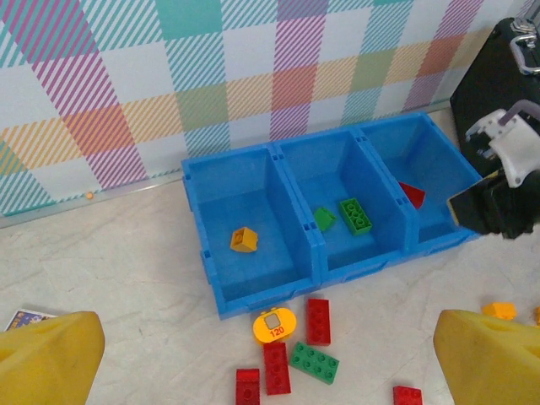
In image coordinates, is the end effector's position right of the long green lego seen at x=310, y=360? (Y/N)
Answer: N
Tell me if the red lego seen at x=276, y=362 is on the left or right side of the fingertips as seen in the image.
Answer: right
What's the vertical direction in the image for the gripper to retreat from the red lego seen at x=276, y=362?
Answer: up
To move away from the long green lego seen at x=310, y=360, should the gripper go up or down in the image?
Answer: up
